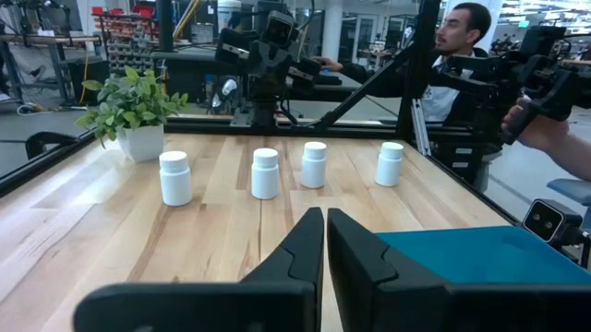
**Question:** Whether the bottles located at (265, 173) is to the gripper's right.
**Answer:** no

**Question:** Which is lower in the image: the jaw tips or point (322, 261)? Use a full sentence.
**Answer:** In the image, point (322, 261) appears lower than the jaw tips.

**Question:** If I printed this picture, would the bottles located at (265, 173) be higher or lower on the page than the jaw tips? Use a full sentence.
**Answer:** In the picture, the bottles located at (265, 173) appears higher than the jaw tips.

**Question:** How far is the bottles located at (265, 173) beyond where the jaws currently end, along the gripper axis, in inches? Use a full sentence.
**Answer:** Looking down the gripper's axis, the fingertips are behind the bottles located at (265, 173) by 13.5 in.

